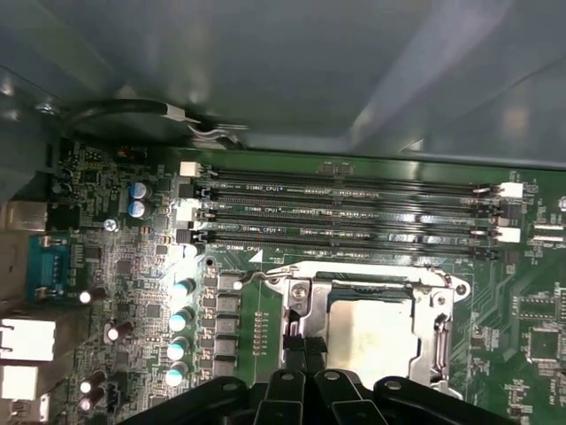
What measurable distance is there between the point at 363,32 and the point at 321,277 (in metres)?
0.123

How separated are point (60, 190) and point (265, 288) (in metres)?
0.114

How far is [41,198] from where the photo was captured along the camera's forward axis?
167 millimetres

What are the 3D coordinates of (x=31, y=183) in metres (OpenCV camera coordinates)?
(-0.118, -0.015, 0.162)

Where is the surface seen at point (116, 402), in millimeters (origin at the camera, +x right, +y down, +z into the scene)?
(-80, 89, 167)

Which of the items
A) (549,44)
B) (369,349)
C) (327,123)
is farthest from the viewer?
(369,349)

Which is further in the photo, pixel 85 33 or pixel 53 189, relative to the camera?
pixel 53 189

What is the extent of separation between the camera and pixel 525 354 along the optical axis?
0.179 metres

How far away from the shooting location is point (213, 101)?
124mm

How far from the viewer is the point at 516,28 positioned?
0.212ft

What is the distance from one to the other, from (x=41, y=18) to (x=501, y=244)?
0.618ft

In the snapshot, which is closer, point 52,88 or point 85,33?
point 85,33

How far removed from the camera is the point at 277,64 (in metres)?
0.091

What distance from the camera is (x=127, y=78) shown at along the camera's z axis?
0.106 m

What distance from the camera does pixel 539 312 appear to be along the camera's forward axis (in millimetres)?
179

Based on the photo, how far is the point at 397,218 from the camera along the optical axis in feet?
0.581

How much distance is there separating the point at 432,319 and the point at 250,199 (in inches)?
4.25

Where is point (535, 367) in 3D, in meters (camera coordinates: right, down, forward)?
(0.131, 0.078, 0.179)

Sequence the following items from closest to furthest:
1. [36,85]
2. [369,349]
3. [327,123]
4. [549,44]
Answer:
[549,44] → [36,85] → [327,123] → [369,349]

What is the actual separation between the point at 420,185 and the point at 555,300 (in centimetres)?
9.3

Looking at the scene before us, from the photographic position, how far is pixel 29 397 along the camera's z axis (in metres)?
0.148

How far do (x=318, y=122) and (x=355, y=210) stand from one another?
5.6 centimetres

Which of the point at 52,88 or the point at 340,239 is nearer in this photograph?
the point at 52,88
